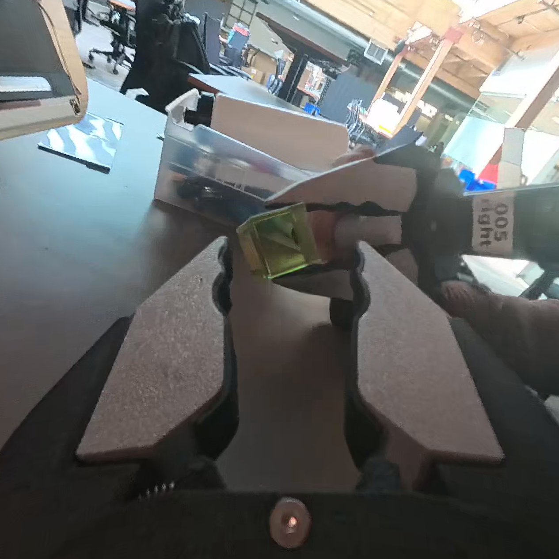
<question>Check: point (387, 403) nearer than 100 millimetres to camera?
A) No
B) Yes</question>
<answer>B) Yes</answer>
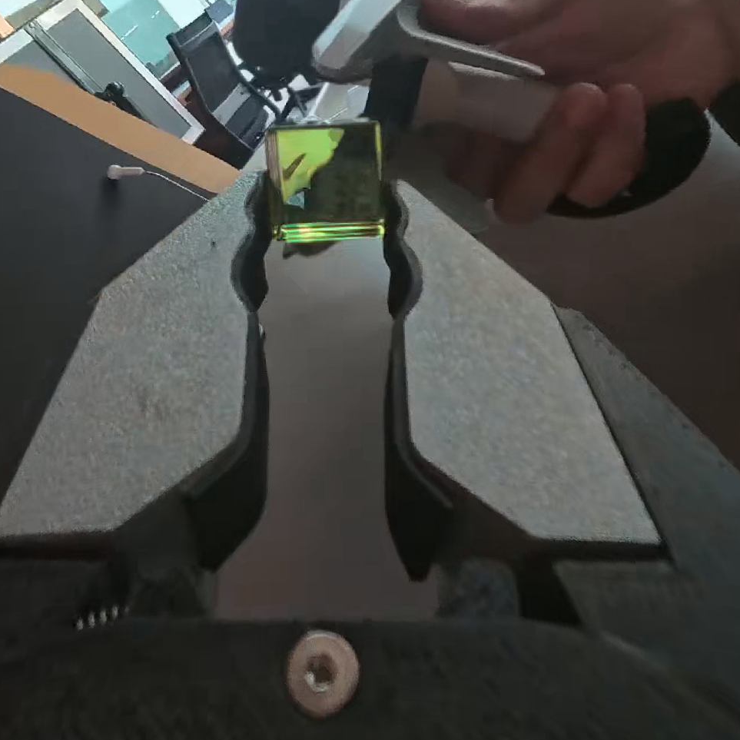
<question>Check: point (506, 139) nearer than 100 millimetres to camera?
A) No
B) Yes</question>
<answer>A) No</answer>
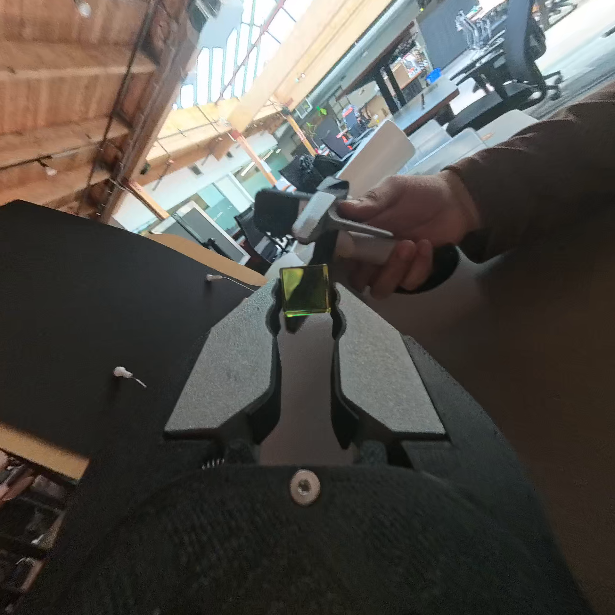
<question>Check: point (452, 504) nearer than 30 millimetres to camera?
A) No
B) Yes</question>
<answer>A) No</answer>
